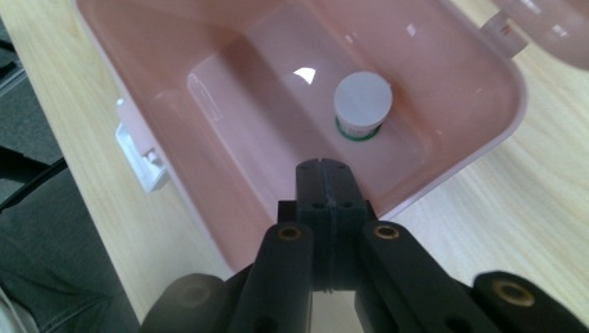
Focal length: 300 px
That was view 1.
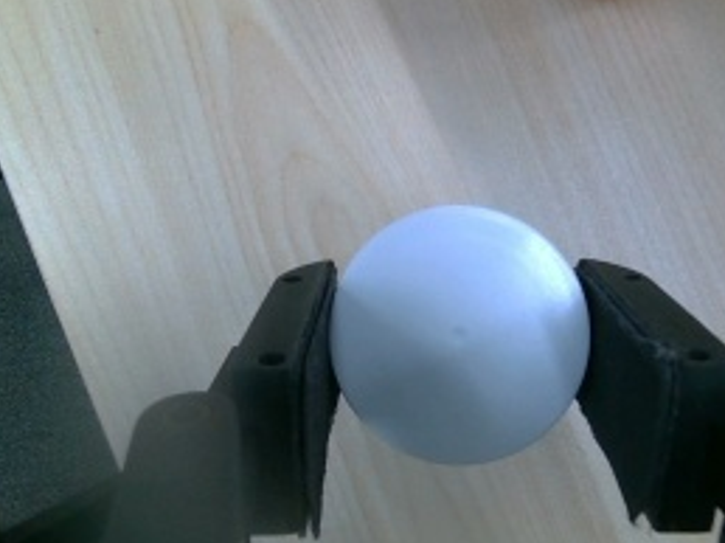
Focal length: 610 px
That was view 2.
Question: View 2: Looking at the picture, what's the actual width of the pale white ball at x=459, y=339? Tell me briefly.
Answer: 0.038 metres wide.

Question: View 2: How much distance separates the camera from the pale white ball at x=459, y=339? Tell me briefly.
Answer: Estimated at 0.087 metres.

